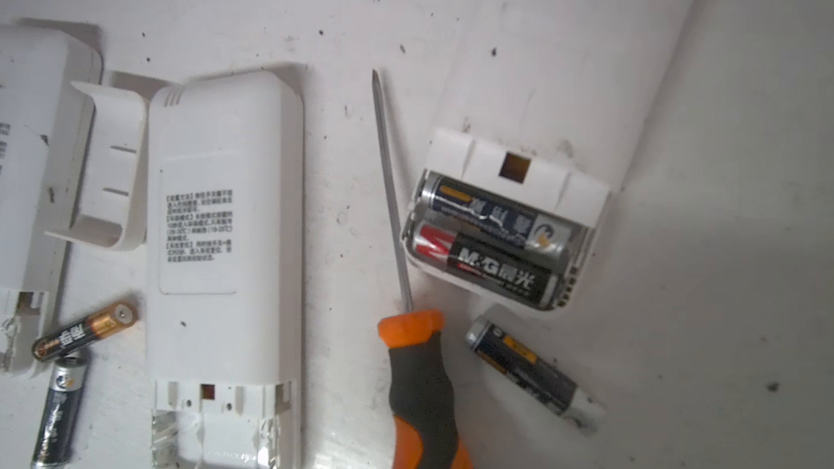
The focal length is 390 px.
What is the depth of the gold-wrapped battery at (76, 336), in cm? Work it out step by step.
Physical size ≈ 4.4 cm
Edge pixels: (34, 356), (134, 309)
Size in pixels = sqrt((134 - 34)^2 + (356 - 309)^2) = 110 px
Depth = focal length * physical size / size in pixels = 390 * 4.4 / 110 = 15.6 cm
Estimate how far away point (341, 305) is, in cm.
13.1
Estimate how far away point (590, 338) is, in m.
0.113
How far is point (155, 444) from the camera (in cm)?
13.5
